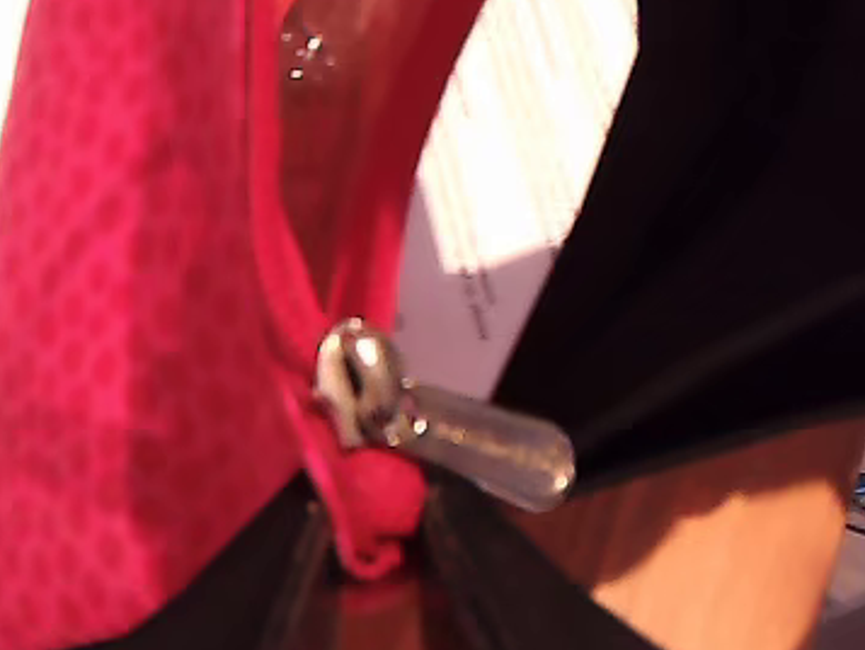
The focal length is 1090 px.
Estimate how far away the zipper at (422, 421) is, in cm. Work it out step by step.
Real size ≈ 3.0 cm
Edges: (318, 365), (561, 496)
Size in the image = √((561 - 318)² + (496 - 365)²) = 276 px
Depth = focal length × real size / size in the image = 1090 × 3.0 / 276 = 11.8 cm
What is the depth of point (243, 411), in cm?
13.3
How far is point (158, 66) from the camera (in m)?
0.143
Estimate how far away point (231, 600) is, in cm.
9.5
